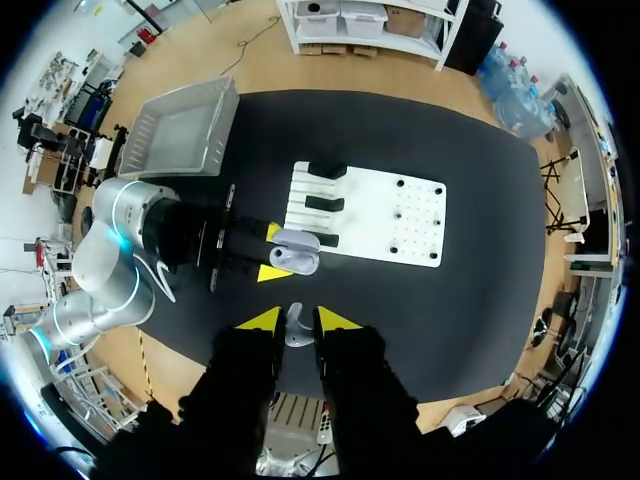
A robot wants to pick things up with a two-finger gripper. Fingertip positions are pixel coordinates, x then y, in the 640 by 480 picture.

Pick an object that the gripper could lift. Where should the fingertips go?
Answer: [[248, 280], [256, 210]]

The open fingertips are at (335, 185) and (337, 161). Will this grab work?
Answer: Yes

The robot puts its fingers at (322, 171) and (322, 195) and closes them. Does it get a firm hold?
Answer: No

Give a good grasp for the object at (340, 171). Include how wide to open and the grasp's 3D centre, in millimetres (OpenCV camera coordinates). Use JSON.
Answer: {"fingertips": [[325, 185], [329, 161]], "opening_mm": 46, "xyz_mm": [37, -107, 365]}

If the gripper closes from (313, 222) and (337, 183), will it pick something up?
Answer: No

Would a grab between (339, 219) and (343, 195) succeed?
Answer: Yes

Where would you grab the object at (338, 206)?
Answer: [[300, 206], [350, 202]]

